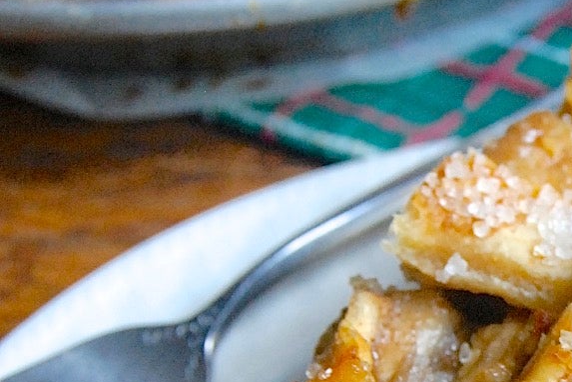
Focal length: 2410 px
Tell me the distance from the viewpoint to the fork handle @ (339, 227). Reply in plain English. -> The fork handle @ (339, 227) appears at a camera distance of 32.6 centimeters.
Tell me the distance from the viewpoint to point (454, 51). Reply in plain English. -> Point (454, 51) appears at a camera distance of 39.1 centimeters.
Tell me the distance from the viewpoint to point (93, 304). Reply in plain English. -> Point (93, 304) appears at a camera distance of 31.6 centimeters.
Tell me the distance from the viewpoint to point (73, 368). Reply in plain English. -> Point (73, 368) appears at a camera distance of 30.5 centimeters.
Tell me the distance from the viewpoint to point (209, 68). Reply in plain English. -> Point (209, 68) appears at a camera distance of 37.2 centimeters.
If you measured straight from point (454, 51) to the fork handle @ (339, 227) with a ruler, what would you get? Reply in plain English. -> As the crow flies, point (454, 51) to the fork handle @ (339, 227) is 7.2 centimeters.
